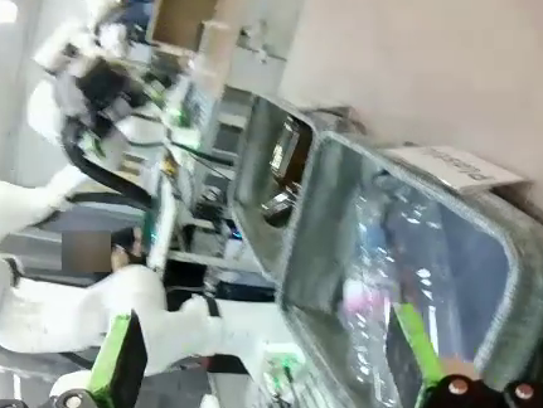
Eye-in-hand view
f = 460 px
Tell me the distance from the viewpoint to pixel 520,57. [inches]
About 13.9 inches
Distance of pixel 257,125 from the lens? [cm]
About 78.8 centimeters
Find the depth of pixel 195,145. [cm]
About 215.7 centimeters
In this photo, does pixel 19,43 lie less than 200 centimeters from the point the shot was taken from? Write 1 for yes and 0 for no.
0
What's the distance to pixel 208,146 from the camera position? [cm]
About 213.7 centimeters
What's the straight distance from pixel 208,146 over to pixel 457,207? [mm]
About 1923 millimeters
